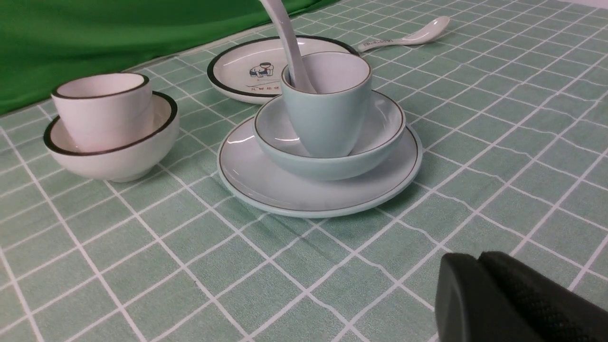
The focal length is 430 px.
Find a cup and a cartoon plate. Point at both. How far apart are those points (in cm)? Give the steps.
Cup: at (326, 113), depth ≈ 32.7 cm
Cartoon plate: at (245, 68), depth ≈ 56.5 cm
Gap across the image ≈ 13.3 cm
Depth gap = 56.5 − 32.7 = 23.8 cm
Straight-line distance = √(gap across the image² + depth gap²) = √(13.3² + 23.8²) = 27.3 cm
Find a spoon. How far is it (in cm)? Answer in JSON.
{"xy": [427, 33], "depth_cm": 60.6}
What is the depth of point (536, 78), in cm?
50.9
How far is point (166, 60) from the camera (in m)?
0.618
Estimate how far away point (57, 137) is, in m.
0.363
